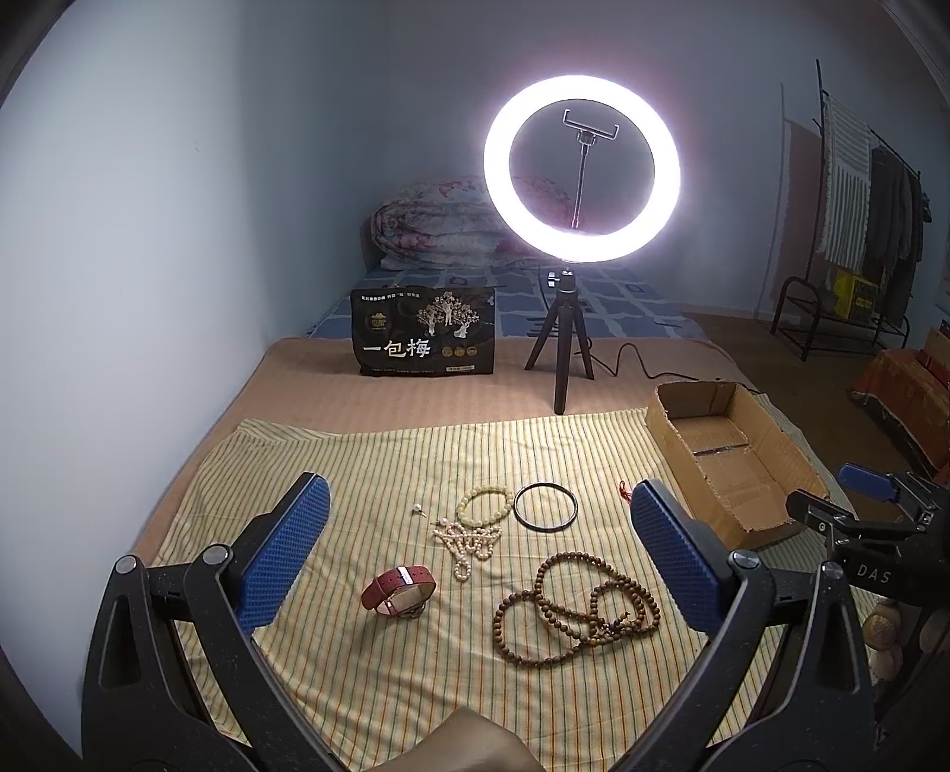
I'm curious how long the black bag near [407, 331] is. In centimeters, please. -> At full length, the black bag near [407, 331] measures close to 23.3 cm.
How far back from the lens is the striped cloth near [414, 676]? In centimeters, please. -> The striped cloth near [414, 676] has a depth from the camera of 21.6 cm.
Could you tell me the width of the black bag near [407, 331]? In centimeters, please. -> Measured across, the black bag near [407, 331] comes to 14.5 cm.
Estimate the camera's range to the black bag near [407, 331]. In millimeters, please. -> The depth of the black bag near [407, 331] is 583 mm.
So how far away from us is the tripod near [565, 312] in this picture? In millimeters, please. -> The tripod near [565, 312] has a depth from the camera of 512 mm.
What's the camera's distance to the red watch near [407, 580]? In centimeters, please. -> The camera is separated from the red watch near [407, 580] by 25.3 cm.
